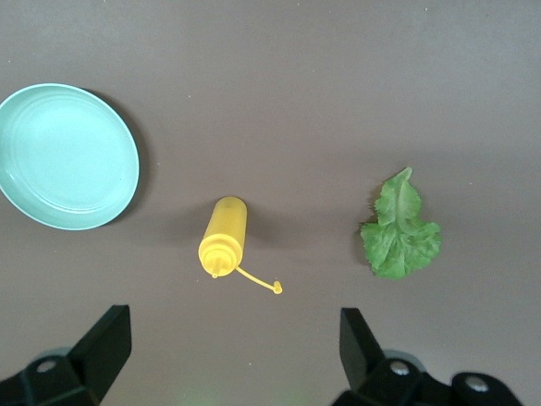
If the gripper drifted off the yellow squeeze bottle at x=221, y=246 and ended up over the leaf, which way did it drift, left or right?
right
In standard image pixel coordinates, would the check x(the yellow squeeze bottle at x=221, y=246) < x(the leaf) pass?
yes
